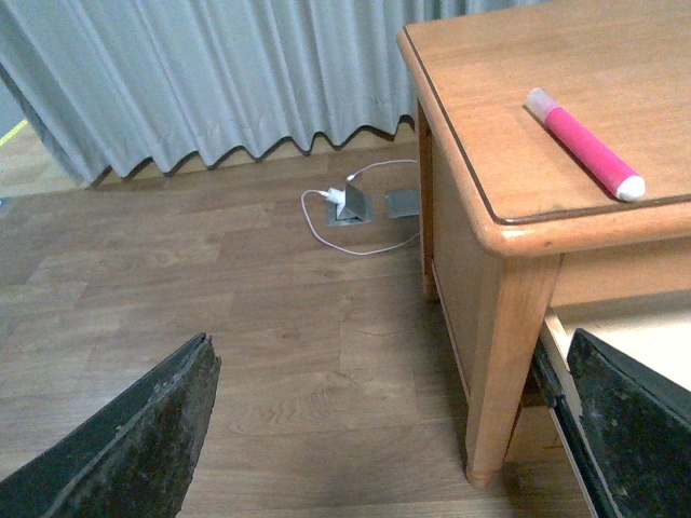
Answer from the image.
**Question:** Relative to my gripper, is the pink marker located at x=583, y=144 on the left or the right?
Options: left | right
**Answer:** right

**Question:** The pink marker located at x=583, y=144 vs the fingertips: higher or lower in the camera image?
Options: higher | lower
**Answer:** higher

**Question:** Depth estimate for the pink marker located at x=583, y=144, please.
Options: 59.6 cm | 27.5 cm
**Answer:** 27.5 cm

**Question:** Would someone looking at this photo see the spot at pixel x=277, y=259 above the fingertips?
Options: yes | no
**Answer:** yes

